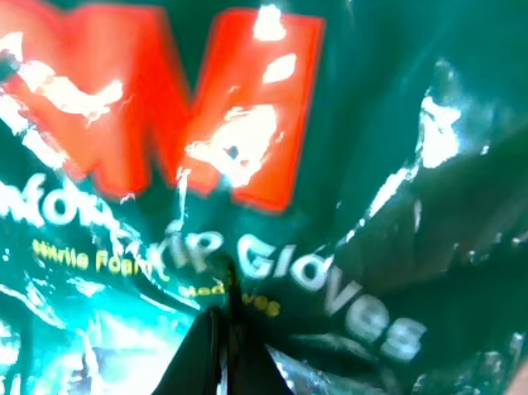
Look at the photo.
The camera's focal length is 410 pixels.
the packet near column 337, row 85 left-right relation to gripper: right
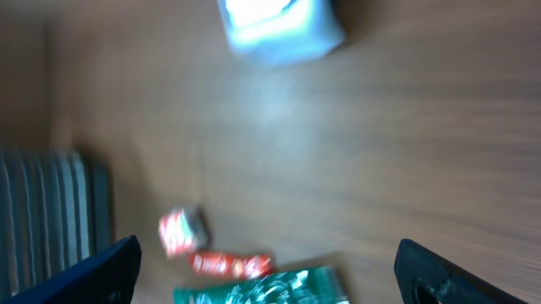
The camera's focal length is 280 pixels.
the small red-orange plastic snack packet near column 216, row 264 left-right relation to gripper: left
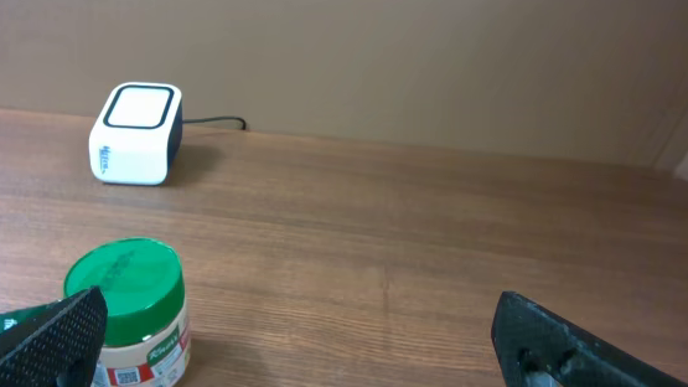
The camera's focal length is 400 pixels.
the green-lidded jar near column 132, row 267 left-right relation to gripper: left
